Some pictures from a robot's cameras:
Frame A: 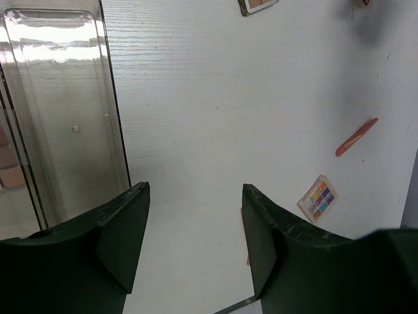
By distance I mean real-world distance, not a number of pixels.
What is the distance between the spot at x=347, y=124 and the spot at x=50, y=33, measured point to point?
45.5 cm
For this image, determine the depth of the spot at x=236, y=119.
34.8 cm
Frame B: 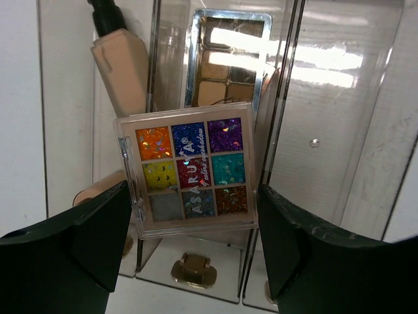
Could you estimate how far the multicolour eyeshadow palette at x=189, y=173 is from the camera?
14.0 cm
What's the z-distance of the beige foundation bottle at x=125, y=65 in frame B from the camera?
18.7 cm
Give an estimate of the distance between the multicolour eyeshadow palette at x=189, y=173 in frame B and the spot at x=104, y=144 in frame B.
13.6 cm
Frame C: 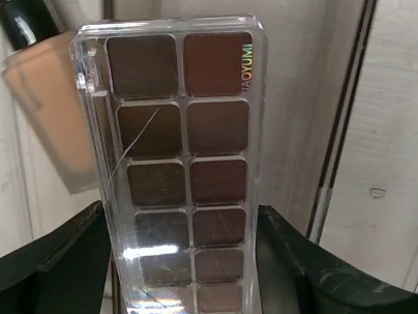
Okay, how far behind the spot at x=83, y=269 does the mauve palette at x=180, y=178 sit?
2.1 cm
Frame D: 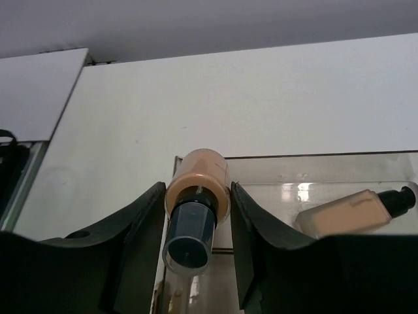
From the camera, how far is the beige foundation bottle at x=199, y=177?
13.3 cm
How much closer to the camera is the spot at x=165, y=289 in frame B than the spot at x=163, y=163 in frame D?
9.5 cm
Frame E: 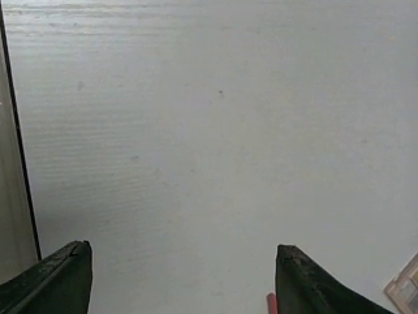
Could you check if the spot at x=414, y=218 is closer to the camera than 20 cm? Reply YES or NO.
NO
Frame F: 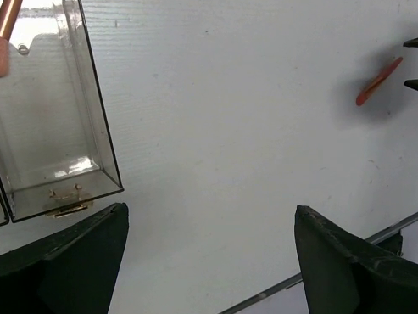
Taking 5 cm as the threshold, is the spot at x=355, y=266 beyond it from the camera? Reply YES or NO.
YES
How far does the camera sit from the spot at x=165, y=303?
38.1 cm
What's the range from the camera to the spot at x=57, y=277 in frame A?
5.9 cm
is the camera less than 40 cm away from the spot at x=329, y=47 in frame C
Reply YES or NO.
YES
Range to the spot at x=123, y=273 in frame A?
10.4 cm
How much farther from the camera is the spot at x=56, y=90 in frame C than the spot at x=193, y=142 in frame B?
3.8 cm
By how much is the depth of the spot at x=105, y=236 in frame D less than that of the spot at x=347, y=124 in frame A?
37.7 cm
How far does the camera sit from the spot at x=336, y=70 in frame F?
44.6 cm
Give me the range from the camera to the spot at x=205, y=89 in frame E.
33.1 cm
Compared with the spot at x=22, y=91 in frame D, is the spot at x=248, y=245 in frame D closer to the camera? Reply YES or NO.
YES
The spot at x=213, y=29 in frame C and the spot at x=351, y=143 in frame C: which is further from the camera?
the spot at x=351, y=143 in frame C
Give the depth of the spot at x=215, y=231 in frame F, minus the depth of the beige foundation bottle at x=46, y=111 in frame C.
21.8 cm
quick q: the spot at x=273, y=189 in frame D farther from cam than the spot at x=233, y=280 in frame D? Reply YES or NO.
YES
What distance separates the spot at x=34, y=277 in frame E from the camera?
11.0 cm
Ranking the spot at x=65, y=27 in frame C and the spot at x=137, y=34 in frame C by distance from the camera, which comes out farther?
the spot at x=65, y=27 in frame C
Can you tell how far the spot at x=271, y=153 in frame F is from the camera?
41.6 cm
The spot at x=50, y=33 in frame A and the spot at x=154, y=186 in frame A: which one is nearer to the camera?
the spot at x=50, y=33 in frame A
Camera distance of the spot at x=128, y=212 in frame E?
32.5 cm
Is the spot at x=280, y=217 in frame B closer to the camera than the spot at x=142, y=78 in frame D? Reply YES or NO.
YES
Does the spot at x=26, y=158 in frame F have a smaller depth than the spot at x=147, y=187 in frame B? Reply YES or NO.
NO
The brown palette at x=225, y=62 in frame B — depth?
17.5 cm
